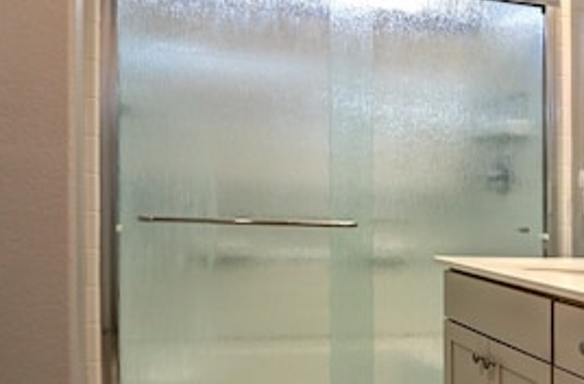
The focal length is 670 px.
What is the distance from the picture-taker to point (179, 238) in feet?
7.01

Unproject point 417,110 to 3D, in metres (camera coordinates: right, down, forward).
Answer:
(0.45, -0.28, 2.34)

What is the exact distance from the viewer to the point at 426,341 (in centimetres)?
232

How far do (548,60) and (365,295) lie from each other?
3.63 feet

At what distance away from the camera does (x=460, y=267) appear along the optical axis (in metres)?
1.82

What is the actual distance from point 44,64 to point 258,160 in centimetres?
70

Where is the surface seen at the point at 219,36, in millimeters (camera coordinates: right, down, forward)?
(-214, -481, 2192)

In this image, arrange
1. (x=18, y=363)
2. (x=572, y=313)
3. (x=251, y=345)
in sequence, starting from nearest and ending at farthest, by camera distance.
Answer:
(x=572, y=313), (x=18, y=363), (x=251, y=345)

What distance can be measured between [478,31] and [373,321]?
3.67ft

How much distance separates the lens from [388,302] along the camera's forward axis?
231 centimetres

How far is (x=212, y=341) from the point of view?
215 cm

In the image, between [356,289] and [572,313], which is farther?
[356,289]

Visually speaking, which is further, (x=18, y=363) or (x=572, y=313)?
(x=18, y=363)

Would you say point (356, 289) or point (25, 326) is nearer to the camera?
point (25, 326)

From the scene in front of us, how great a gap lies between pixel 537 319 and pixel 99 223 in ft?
4.21

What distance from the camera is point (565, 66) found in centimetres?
239

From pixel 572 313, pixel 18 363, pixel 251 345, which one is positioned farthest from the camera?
pixel 251 345

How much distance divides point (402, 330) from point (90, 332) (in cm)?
102

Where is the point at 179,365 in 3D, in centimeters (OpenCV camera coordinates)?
(-34, 55, 212)

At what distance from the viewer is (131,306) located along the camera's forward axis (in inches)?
82.2

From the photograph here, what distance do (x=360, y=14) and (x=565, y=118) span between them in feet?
2.73

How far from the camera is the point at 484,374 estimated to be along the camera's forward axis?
1657 millimetres

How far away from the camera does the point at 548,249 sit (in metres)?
2.38
